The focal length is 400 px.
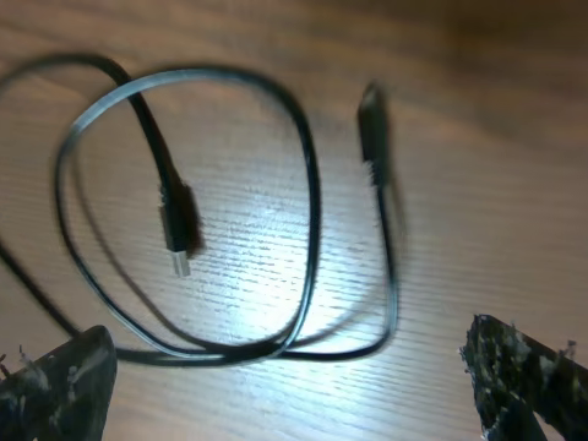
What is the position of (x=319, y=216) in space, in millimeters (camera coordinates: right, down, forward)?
(11, -2, 176)

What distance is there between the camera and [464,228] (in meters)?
0.17

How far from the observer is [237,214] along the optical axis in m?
0.18

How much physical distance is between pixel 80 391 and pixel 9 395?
0.02m

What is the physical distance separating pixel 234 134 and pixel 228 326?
9.7 centimetres

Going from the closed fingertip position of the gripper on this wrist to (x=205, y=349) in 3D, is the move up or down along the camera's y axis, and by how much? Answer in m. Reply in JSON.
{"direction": "down", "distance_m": 0.034}

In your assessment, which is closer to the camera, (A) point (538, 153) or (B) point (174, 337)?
(A) point (538, 153)

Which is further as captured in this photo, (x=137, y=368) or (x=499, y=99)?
(x=137, y=368)

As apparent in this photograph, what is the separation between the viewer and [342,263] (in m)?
0.18

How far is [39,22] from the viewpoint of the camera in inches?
6.58

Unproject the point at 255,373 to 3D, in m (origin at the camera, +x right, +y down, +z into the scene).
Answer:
(-0.021, 0.081, 0.210)

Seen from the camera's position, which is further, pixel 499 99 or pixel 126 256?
pixel 126 256

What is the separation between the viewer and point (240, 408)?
8.63 inches

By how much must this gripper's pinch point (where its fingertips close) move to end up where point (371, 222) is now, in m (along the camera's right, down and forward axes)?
(0.037, -0.034, 0.079)

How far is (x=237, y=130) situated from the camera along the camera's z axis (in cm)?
17.0

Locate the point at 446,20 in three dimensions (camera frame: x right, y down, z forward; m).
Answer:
(0.055, -0.073, 0.145)

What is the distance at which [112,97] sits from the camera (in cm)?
17.3

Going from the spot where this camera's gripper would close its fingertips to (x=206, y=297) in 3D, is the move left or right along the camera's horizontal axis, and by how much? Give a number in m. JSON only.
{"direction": "left", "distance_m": 0.041}

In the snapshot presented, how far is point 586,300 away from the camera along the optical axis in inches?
6.71

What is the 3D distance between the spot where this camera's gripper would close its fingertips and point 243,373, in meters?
0.13

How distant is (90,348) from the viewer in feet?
0.30

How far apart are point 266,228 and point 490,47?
11.3cm

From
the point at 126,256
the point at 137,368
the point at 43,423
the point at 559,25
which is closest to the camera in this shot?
the point at 43,423

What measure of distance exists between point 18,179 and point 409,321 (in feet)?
0.67

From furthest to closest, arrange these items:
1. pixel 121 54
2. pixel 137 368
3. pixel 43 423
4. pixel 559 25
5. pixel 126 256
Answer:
pixel 137 368
pixel 126 256
pixel 121 54
pixel 559 25
pixel 43 423

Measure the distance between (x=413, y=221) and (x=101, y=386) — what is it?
0.426 feet

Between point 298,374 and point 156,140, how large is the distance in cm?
13.5
